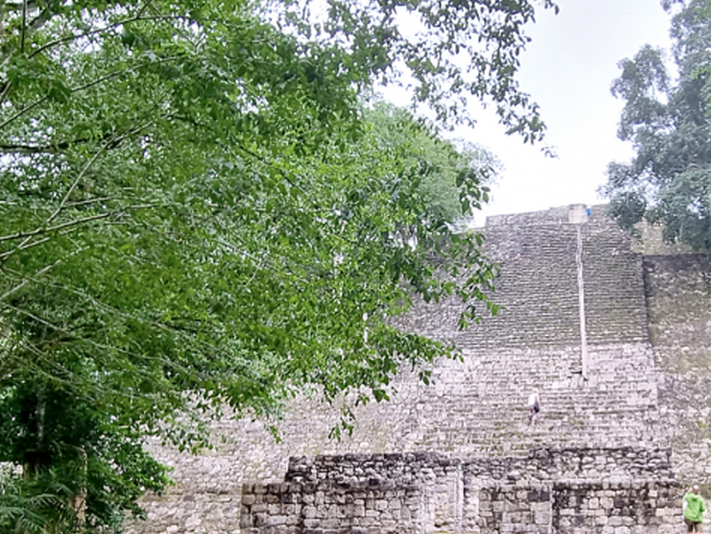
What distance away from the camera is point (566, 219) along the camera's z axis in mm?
36837

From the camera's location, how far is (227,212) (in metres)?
8.09

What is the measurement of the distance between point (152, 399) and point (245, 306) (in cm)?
154

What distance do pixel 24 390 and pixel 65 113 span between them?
22.0ft

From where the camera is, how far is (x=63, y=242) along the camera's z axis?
7983 millimetres

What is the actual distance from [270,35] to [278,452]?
15.9 meters

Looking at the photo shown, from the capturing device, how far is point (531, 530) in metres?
13.8

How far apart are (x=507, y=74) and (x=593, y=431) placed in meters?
13.9

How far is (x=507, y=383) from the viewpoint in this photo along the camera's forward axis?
2258cm

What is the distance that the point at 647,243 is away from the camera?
35675 mm

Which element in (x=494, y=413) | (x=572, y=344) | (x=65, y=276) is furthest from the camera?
(x=572, y=344)

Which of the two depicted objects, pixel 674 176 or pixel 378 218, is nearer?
pixel 378 218

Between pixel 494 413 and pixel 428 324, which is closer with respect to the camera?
pixel 494 413

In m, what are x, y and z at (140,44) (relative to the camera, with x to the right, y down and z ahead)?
(-1.57, -1.66, 7.33)

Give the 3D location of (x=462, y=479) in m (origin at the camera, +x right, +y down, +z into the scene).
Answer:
(2.09, 4.16, 16.11)

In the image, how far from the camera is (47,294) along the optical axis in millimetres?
8710

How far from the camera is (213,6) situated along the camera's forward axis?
728 centimetres

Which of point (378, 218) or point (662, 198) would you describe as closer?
point (378, 218)

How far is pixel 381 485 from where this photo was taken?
15.3 m

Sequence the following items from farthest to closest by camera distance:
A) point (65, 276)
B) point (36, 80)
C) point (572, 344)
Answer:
point (572, 344)
point (65, 276)
point (36, 80)

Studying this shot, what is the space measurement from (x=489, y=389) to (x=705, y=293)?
39.3 feet

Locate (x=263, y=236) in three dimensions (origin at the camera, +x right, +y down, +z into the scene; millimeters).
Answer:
(-803, -247, 8413)

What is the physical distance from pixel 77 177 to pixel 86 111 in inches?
31.9
